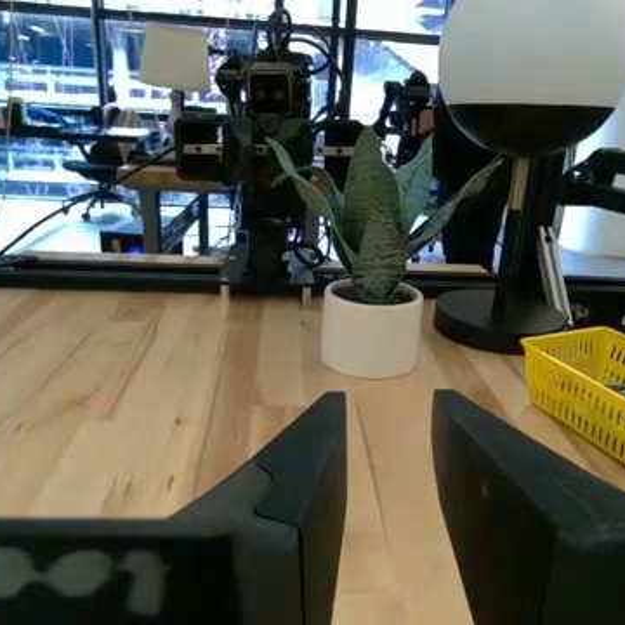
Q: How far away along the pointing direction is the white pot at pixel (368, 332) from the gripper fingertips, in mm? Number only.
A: 404
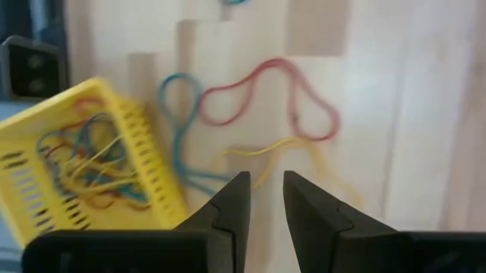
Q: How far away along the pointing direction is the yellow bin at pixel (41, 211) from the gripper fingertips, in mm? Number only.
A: 63
